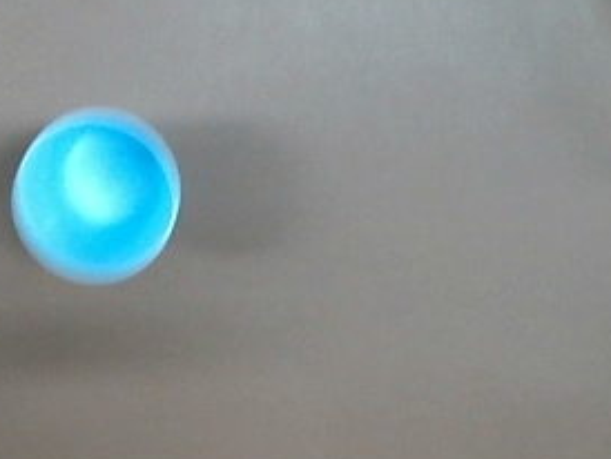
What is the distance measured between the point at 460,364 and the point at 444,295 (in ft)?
0.146

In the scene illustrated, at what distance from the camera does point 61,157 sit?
0.447 m

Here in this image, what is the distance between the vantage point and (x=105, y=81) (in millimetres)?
472

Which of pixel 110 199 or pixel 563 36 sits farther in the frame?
pixel 563 36

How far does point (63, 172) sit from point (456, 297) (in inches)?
9.29

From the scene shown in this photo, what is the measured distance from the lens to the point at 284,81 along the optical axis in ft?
1.588

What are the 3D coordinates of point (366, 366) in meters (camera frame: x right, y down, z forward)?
(0.036, 0.082, 0.520)

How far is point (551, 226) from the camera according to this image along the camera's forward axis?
1.694ft

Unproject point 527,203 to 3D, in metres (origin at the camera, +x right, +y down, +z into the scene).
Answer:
(0.123, -0.013, 0.512)

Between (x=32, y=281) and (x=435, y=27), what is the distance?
0.869 ft

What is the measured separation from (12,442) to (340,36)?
305 millimetres

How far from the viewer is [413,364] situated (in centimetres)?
52.3

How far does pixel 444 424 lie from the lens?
532 millimetres

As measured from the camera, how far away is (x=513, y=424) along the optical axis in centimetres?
53.7

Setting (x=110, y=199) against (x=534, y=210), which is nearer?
(x=110, y=199)

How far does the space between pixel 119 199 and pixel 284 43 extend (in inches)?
4.83

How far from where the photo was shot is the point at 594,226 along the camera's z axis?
51.9 cm

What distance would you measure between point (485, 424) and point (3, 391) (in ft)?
0.963

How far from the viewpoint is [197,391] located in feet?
1.676

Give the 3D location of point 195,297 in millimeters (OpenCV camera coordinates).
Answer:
(-65, 40, 500)

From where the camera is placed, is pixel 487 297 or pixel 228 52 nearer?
pixel 228 52
